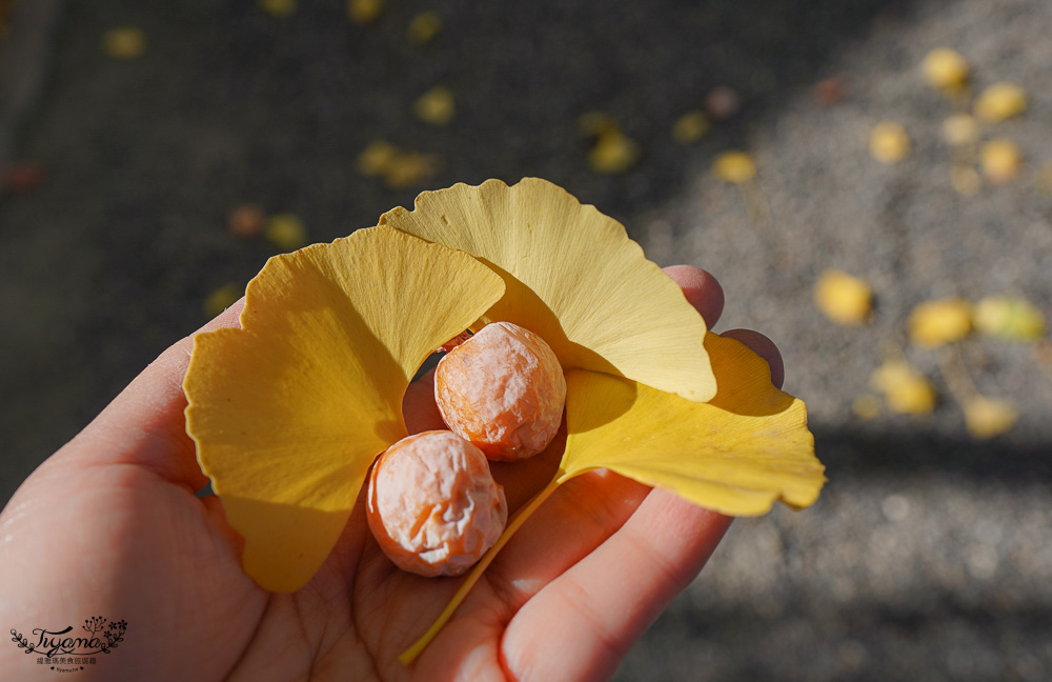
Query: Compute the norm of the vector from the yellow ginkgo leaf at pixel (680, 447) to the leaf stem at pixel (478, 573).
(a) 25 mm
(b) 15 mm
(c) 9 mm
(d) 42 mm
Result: d
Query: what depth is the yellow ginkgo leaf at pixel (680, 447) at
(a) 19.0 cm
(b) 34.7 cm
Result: a
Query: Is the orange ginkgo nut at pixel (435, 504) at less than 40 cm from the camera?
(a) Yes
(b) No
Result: a
